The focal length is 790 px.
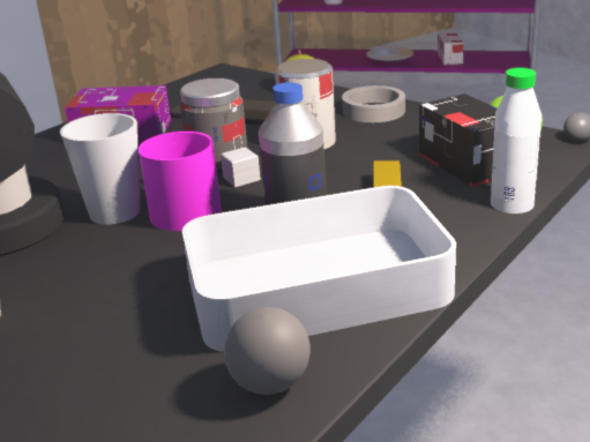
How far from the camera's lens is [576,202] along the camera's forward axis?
2.47 metres

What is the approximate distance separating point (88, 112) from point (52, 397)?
53.8 centimetres

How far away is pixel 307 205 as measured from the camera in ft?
2.63

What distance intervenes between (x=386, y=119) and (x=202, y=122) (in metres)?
0.29

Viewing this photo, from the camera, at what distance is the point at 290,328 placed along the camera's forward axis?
0.60m

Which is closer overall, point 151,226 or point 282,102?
point 282,102

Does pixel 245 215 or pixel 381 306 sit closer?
pixel 381 306

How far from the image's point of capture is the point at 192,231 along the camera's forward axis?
775 millimetres

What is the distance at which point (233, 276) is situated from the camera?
0.78 m

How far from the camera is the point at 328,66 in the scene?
1005mm

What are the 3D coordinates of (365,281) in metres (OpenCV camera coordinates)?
(0.061, 0.052, 0.676)

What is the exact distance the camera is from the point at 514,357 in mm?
1824

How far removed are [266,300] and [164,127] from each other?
53.7 cm

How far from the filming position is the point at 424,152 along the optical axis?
99.6 centimetres

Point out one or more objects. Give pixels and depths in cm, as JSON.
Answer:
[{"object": "mug", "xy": [179, 178], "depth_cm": 84.2}, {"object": "bin", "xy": [316, 253], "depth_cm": 80.4}, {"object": "bottle", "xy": [291, 149], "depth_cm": 80.2}]

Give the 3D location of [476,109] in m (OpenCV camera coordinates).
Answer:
(0.223, -0.138, 0.949)

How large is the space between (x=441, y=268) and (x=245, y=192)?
32.8 centimetres
